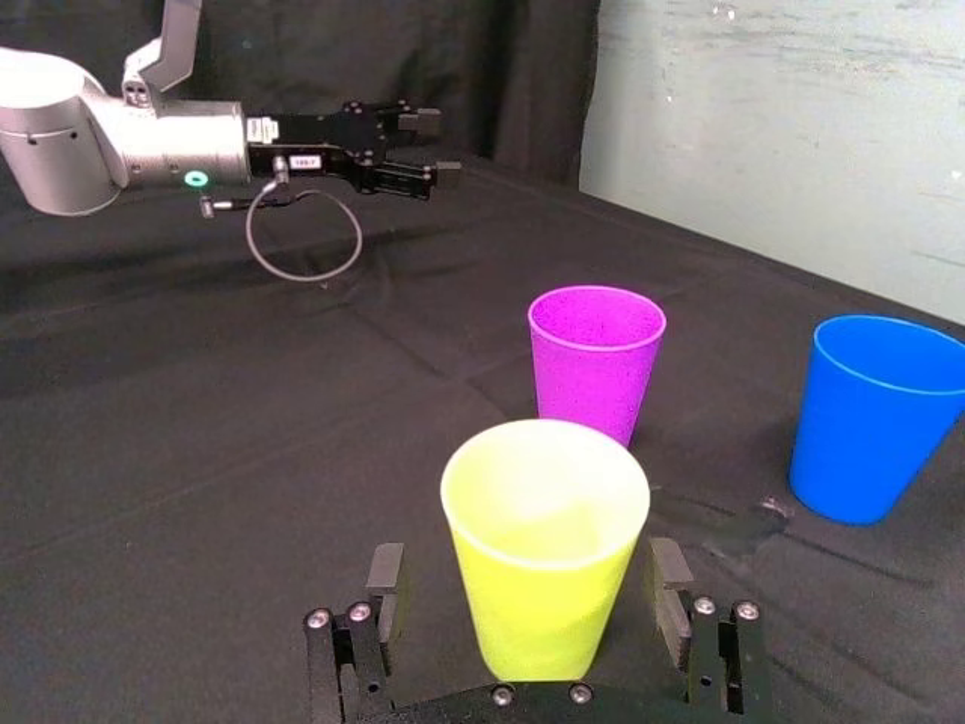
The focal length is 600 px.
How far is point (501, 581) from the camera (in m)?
0.17
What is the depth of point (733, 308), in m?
0.46
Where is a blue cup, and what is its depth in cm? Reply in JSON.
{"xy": [869, 426], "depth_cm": 23.9}
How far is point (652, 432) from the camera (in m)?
0.33
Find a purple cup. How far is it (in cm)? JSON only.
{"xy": [597, 335], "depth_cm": 31.3}
